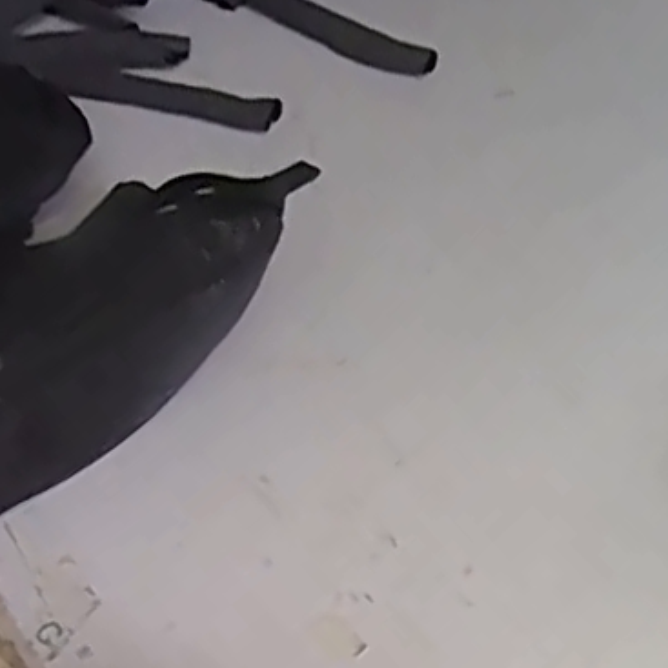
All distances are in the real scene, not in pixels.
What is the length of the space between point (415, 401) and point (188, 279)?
150 millimetres

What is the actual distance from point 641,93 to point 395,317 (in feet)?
1.12

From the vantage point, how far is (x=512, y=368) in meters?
0.64

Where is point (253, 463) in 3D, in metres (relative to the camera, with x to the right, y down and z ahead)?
(-0.044, 0.071, 0.561)

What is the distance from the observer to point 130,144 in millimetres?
768

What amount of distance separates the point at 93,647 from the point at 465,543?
0.641 ft

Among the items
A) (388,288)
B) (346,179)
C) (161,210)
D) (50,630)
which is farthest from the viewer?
(346,179)

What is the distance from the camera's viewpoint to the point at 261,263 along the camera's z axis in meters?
0.59

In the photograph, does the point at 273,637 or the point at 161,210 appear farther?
the point at 161,210

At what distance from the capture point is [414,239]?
725mm

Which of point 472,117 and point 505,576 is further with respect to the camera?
point 472,117

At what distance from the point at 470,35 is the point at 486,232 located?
236 millimetres

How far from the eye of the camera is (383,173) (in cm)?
78.0

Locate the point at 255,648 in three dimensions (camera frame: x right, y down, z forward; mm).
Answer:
(-38, 151, 480)

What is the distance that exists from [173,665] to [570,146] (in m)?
0.52

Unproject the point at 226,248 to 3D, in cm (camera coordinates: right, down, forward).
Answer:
(-6.0, -4.7, 57.9)

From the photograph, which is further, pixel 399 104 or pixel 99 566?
pixel 399 104

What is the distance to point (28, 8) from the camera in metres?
0.91

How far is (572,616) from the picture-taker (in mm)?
504

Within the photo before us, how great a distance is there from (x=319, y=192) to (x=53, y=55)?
0.904 feet

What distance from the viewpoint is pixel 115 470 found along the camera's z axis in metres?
0.56

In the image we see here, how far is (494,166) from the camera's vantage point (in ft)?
2.63

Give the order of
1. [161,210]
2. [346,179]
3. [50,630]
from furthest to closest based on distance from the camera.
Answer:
[346,179], [161,210], [50,630]
